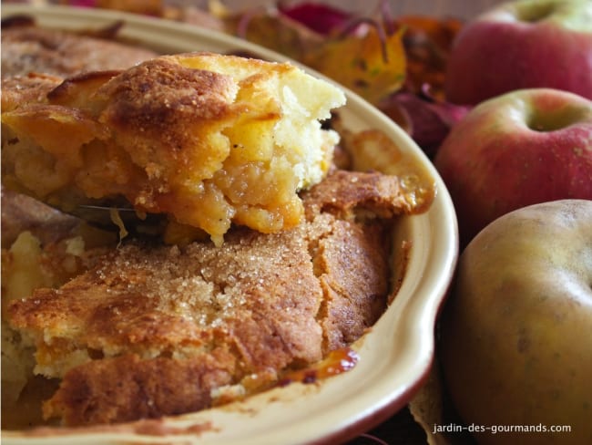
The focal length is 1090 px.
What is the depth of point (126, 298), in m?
0.416
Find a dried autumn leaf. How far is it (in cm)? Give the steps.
Position in the image: (362, 62)
Endpoints: (303, 56), (405, 67)
Size in pixels = sqrt((405 - 303)^2 + (67 - 56)^2) = 103 px
Real size: about 6.0 cm
Distance from the camera = focal length * real size / size in pixels = 1090 * 6.0 / 103 = 63.5 cm
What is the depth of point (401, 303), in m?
0.426
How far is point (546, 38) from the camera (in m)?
0.577
